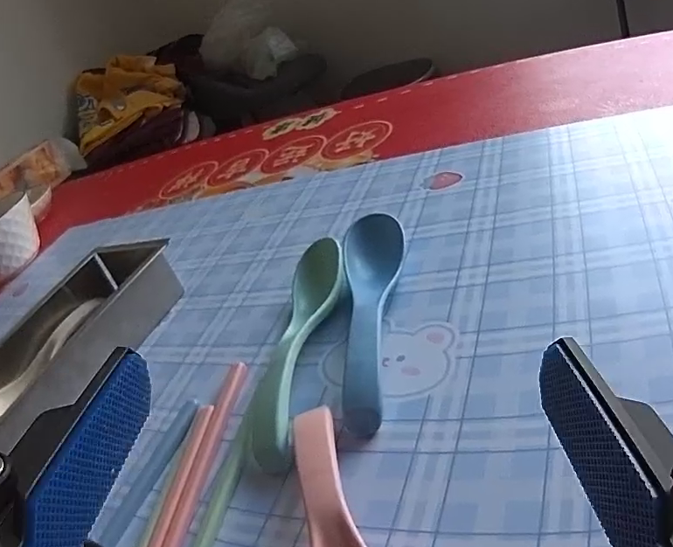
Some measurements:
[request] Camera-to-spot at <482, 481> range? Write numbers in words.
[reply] one hundred seventy-five millimetres
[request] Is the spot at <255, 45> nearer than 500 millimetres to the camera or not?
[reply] no
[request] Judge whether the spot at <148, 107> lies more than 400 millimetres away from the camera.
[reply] yes
